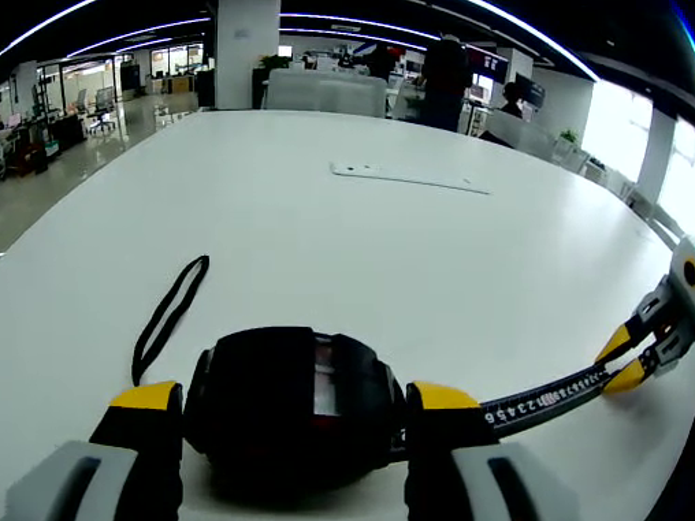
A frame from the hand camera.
<question>Depth estimate for the spot at (211, 328), please. Answer in centimeters. Digits only.</question>
<answer>18.0</answer>
<question>Along the camera's optical axis, how much farther is the thin white strip located at (408, 178) than the case located at (292, 402) (centimeters)? Digits only.</question>
<answer>38.6</answer>
<question>Where along the depth axis is the spot at (96, 75), counting from the camera (centimeters)? Digits only.</question>
<answer>306.1</answer>
<question>Which is farther out, the spot at (173, 296) or the spot at (122, 361)?</question>
<answer>spot at (173, 296)</answer>
<question>how far is the case located at (292, 402) from the thin white strip located at (408, 178) in real life
Answer in centimeters. Digits only.</question>
<answer>43.9</answer>
<question>depth from camera for the spot at (222, 330)
Answer in centimeters. Digits only.</question>
<answer>18.1</answer>
<question>Please tell me the depth of the spot at (303, 241) as seen from the camera. Answer in centimeters. Digits only.</question>
<answer>27.7</answer>
